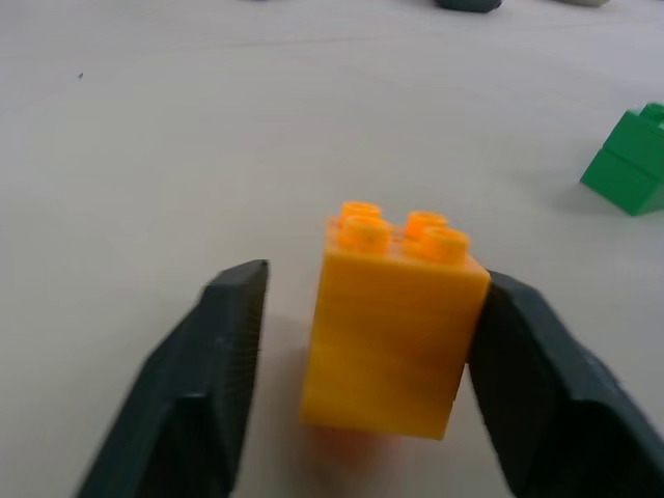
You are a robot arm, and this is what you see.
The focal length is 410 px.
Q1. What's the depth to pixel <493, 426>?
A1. I'd estimate 0.079 metres.

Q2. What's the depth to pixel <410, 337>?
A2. I'd estimate 0.083 metres.

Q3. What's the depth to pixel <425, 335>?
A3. I'd estimate 0.083 metres.

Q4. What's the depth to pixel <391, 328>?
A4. I'd estimate 0.083 metres.

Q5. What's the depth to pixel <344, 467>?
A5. I'd estimate 0.082 metres.

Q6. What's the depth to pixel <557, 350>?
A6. I'd estimate 0.065 metres.

